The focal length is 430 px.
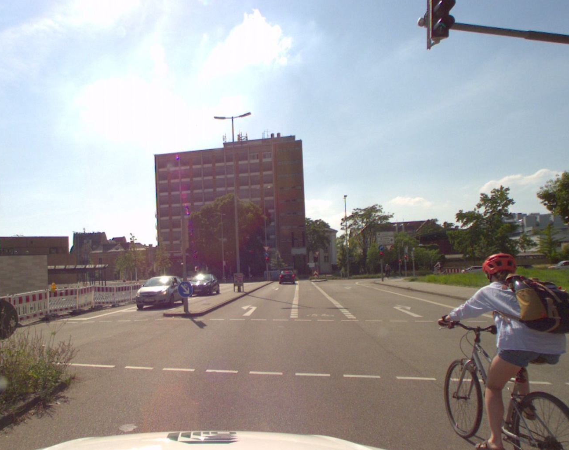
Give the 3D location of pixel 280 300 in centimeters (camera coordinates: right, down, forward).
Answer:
(-35, 379, 2162)

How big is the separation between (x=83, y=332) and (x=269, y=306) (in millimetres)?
9082

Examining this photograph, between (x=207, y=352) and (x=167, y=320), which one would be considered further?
(x=167, y=320)

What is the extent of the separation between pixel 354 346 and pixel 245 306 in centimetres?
994

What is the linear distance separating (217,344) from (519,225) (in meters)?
86.0

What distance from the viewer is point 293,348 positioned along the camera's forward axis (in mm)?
8516

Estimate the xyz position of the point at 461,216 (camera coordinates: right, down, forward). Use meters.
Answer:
(31.45, -0.96, 88.71)

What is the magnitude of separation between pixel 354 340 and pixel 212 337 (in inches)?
125

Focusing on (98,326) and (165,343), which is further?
(98,326)

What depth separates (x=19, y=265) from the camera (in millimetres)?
19908

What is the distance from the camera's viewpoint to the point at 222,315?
14506 mm

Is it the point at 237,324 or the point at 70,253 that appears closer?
the point at 237,324

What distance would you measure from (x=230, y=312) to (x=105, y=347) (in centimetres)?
798

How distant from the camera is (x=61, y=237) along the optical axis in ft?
179

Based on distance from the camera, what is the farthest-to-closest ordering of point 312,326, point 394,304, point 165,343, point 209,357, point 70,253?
point 70,253 > point 394,304 > point 312,326 > point 165,343 > point 209,357

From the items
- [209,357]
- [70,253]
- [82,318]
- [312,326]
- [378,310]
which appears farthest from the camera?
[70,253]

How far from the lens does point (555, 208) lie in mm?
48895

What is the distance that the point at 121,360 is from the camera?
6.98 meters

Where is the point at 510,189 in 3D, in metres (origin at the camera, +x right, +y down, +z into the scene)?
(39.66, -5.66, 89.41)

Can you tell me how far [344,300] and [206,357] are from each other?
1550 centimetres

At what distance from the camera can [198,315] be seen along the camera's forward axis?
47.9 ft

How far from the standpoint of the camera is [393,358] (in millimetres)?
7727

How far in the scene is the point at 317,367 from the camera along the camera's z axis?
683cm
